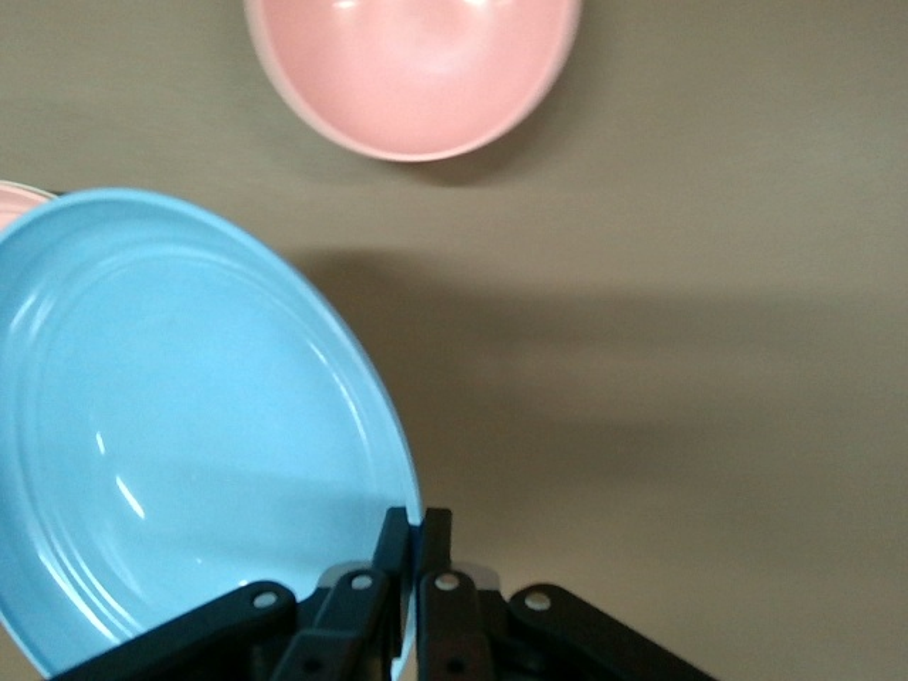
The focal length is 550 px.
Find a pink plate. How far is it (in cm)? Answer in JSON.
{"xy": [399, 78], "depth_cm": 27.4}
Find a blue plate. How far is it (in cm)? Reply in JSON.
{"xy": [203, 443], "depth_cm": 16.7}
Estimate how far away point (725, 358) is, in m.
0.305
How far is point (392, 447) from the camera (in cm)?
14.8
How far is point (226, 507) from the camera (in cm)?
17.0
